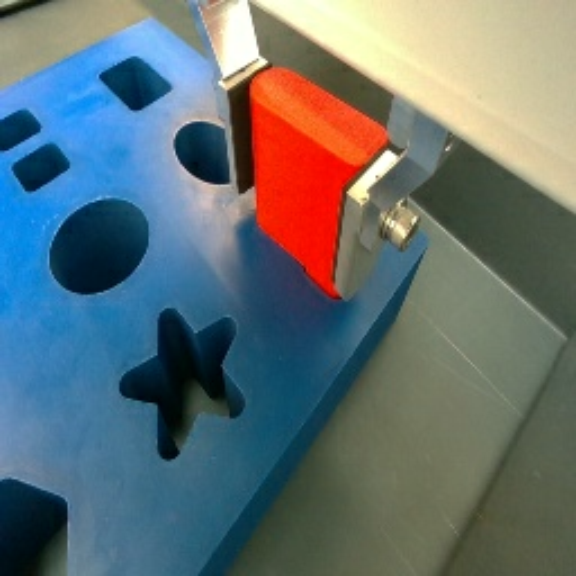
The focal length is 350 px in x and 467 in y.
Seen from the camera, the spot at (496, 329) lies at a depth of 20 centimeters.
How much farther the spot at (322, 444) is than the spot at (228, 300) from the camera: 3 centimeters.
The depth at the spot at (446, 86) is 7 centimeters.
Looking through the camera, the spot at (313, 309) is about 14 centimeters away.
Looking through the camera, the spot at (46, 507) is about 12 centimeters away.
